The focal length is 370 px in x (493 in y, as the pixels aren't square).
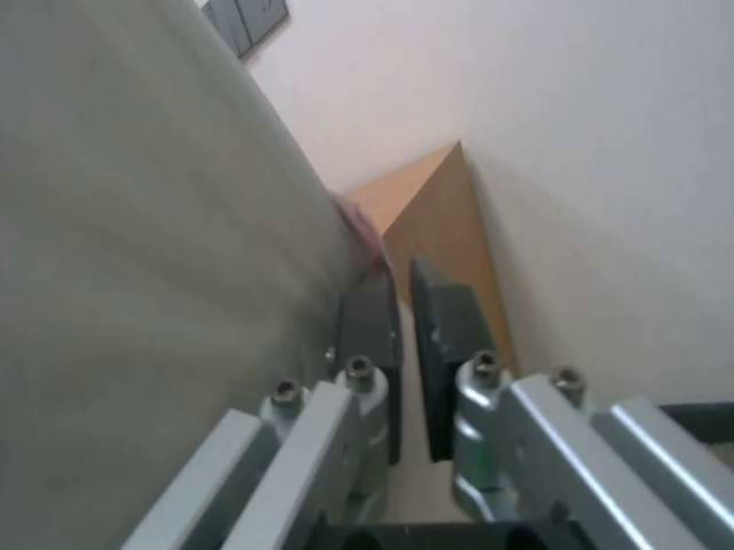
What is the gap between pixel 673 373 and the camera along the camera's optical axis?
0.549 metres

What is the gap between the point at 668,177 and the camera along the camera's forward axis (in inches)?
18.52

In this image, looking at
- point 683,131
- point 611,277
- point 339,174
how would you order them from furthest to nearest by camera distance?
1. point 339,174
2. point 611,277
3. point 683,131

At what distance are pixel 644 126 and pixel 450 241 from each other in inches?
10.57

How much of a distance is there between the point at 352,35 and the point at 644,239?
47.8 centimetres

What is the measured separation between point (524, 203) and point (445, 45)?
0.684 feet

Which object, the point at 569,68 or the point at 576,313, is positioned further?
the point at 576,313

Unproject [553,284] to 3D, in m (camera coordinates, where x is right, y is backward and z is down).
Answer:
(0.289, -0.579, 0.013)

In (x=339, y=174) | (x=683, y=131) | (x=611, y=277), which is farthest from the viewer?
(x=339, y=174)

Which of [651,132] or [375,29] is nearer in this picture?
[651,132]

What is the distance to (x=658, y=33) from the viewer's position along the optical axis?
16.88 inches

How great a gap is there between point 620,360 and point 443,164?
0.374 m

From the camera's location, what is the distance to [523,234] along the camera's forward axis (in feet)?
1.879

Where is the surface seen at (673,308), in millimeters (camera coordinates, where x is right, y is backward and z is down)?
(432, -519, 38)

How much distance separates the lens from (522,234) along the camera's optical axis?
1.879 ft

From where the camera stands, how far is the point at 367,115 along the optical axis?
2.002 ft

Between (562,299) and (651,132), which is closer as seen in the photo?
(651,132)

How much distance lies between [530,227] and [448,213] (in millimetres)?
169

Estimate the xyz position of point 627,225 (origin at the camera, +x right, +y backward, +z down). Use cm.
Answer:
(35.7, -50.8, -4.9)

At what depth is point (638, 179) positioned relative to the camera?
485 millimetres

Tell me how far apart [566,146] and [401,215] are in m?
0.290

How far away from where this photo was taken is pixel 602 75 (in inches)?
18.25

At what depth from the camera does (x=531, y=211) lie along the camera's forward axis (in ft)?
1.820
